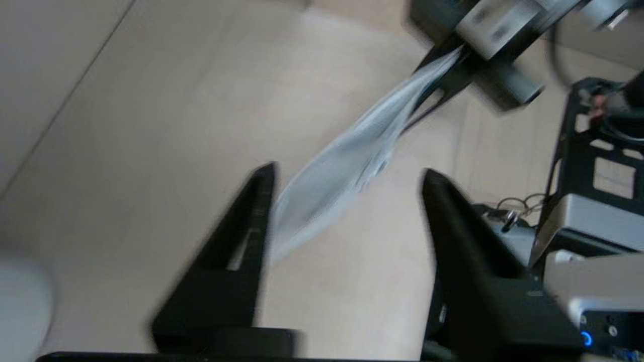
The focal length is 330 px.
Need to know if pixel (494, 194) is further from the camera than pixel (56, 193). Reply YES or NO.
YES
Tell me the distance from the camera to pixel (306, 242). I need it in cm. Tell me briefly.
Roughly 27.0cm from the viewpoint.
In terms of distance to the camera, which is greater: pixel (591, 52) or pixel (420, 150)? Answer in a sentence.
The more distant is pixel (591, 52).
